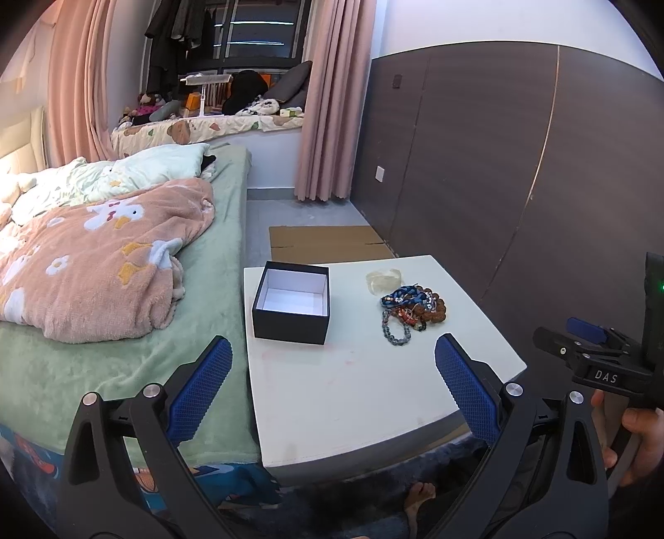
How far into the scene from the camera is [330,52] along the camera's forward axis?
4.034 feet

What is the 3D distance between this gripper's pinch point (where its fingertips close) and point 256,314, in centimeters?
22.5

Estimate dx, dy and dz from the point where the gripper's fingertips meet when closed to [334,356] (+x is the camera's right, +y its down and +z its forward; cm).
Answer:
(0.4, 9.5, 21.9)

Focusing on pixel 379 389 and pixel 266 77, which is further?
pixel 266 77

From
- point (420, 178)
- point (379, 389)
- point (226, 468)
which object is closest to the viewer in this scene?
point (226, 468)

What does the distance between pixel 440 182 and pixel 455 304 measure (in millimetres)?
764

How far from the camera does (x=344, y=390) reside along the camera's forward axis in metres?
0.31

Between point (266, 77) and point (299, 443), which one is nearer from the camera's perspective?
point (299, 443)

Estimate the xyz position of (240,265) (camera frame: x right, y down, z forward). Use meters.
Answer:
(-0.198, -0.002, 0.533)

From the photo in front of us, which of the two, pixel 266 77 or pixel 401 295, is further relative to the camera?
pixel 266 77

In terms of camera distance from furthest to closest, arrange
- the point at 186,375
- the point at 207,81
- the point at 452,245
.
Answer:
the point at 207,81 > the point at 452,245 > the point at 186,375

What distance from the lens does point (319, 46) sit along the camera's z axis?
119.1 cm

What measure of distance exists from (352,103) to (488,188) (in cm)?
120.7

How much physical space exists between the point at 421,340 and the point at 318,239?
3.842ft

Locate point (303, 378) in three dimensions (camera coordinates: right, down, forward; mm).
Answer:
(-37, 148, 313)

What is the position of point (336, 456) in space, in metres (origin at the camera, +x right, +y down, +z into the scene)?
(0.005, 0.220, 0.234)

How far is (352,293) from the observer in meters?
0.47

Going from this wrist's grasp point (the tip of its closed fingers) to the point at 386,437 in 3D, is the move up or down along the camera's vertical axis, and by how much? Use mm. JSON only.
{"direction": "down", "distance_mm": 171}

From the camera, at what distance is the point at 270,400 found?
278mm

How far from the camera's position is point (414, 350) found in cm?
37.5

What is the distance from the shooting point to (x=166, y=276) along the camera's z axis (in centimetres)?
37.2

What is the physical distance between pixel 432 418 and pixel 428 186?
1073mm

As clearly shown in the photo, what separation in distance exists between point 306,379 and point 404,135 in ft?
4.42

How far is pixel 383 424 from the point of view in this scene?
26.7 centimetres

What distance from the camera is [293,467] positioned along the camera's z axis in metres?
0.23

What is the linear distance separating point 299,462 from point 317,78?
71.24 inches

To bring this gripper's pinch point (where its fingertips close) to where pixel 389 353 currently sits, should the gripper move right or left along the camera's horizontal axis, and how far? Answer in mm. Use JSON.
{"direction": "right", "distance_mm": 87}
